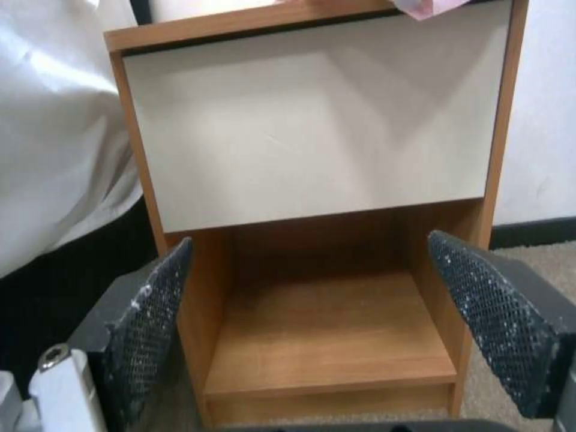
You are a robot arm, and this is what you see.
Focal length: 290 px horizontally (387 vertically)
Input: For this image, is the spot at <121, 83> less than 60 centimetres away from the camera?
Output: yes
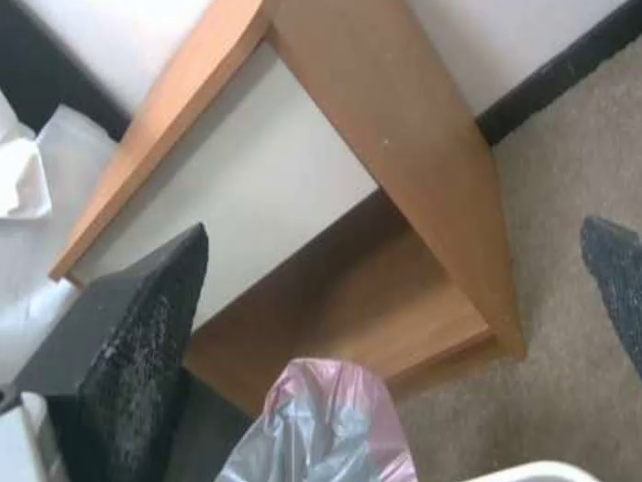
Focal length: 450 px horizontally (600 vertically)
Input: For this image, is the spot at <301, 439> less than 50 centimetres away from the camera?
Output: yes
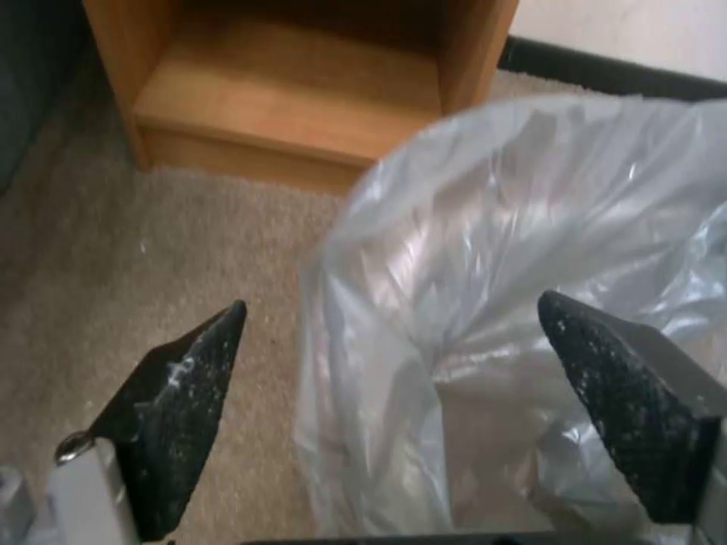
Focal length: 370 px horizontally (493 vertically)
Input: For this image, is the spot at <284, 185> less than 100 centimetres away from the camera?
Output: yes
